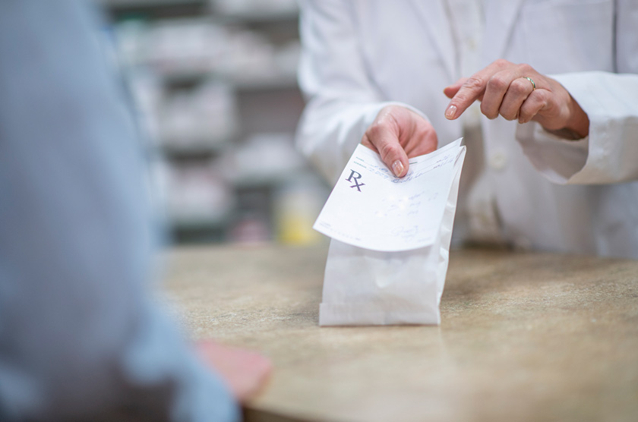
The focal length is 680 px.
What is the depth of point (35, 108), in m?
0.492
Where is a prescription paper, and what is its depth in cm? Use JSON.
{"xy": [390, 200], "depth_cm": 75.1}
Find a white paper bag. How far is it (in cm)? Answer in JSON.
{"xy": [389, 277], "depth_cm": 69.7}
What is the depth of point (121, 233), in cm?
50.9
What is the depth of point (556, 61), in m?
1.050
